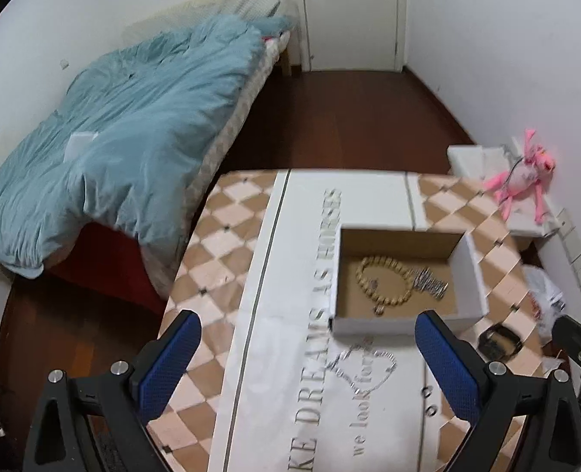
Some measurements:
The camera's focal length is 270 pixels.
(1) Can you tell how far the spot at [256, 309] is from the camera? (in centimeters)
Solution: approx. 34.7 centimeters
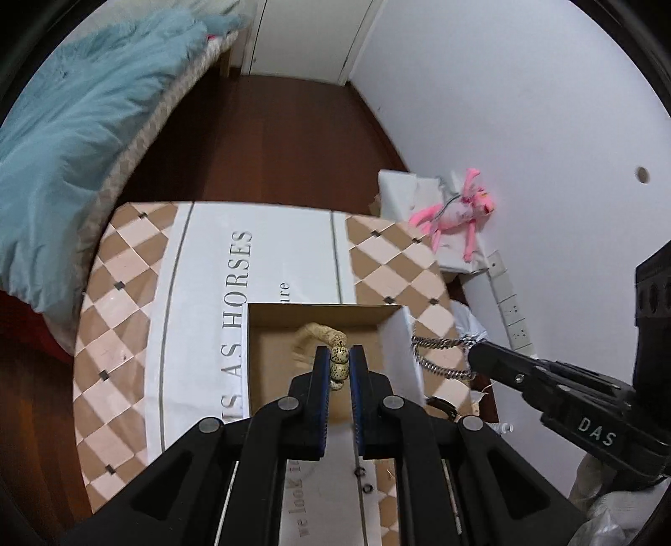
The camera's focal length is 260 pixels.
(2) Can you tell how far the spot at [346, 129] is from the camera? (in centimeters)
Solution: approx. 143.2 centimeters
